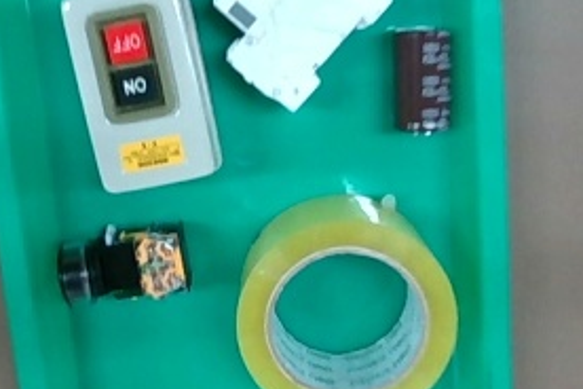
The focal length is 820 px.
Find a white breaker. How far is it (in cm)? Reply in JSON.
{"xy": [296, 5], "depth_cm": 39.2}
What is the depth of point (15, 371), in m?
0.47
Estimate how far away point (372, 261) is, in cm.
45.5
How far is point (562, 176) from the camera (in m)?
0.45
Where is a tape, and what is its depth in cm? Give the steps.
Location: (366, 385)
Endpoints: (250, 373), (429, 254)
Size in pixels = √((429 - 250)² + (373 - 254)²) = 215 px
Actual size ≈ 10.8 cm
Depth = focal length · actual size / size in pixels = 820 · 10.8 / 215 = 41.2 cm
